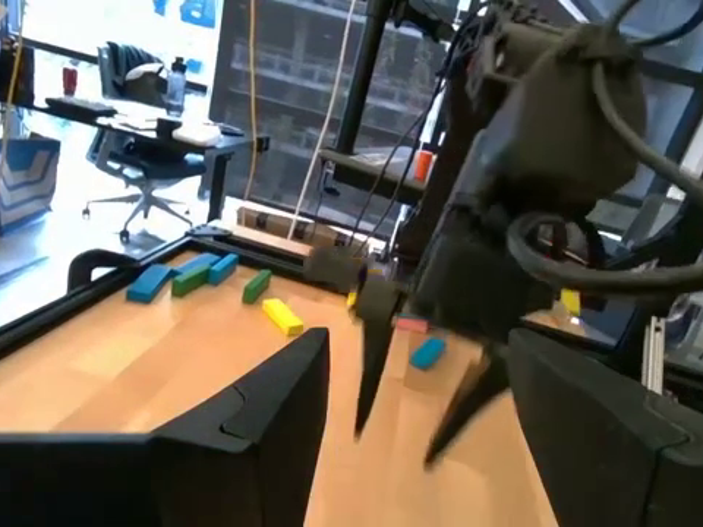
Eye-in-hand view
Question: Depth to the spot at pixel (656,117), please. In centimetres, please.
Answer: About 298.8 cm

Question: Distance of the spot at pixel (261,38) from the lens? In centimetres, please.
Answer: About 315.9 cm

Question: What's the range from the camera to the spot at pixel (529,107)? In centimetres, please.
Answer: About 19.7 cm

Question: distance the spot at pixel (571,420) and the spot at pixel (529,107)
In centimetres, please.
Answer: About 15.6 cm

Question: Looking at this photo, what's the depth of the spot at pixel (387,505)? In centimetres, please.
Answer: About 38.9 cm

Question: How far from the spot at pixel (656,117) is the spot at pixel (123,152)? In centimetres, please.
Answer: About 328.7 cm

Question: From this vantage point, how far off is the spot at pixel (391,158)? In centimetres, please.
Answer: About 111.0 cm

